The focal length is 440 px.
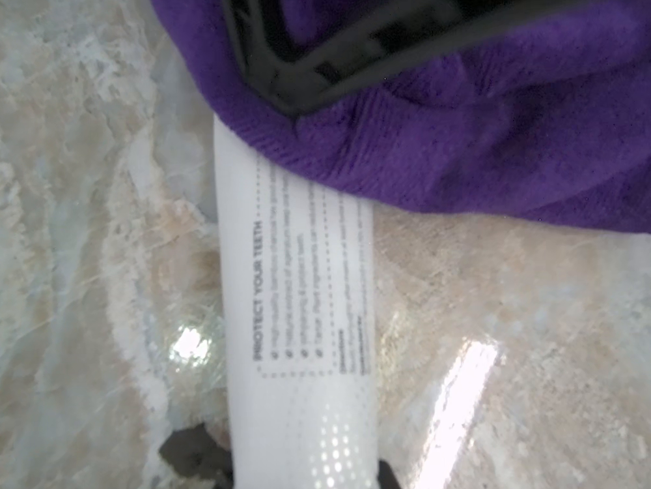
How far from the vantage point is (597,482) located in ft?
0.37

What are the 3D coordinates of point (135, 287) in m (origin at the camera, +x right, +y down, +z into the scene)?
(-0.046, 0.010, 0.105)

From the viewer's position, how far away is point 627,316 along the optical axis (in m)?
0.12

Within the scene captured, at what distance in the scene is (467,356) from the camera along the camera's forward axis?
0.375 ft

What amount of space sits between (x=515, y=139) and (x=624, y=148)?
29 mm

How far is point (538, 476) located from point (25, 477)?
118 mm

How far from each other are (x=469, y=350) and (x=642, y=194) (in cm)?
5.9

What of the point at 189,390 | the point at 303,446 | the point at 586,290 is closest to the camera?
the point at 303,446

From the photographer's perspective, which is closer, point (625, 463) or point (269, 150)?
point (269, 150)

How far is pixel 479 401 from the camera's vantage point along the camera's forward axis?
0.11 metres

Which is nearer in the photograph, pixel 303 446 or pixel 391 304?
pixel 303 446

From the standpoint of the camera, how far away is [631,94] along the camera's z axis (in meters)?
0.11

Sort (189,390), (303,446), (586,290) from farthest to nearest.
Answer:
(586,290) → (189,390) → (303,446)

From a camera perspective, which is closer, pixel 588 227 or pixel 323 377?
pixel 323 377

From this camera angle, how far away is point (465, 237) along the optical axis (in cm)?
12.0

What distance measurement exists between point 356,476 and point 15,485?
0.07 m

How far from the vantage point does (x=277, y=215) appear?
0.295 feet

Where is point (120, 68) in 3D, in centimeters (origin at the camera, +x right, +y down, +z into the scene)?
(-5.6, -4.5, 11.5)

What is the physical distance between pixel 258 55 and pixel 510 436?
102 mm

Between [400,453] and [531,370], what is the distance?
0.131ft

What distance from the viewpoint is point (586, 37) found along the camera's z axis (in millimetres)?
99

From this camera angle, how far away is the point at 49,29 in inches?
4.52

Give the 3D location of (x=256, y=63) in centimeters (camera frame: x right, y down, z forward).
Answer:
(-1.3, -3.2, 8.0)
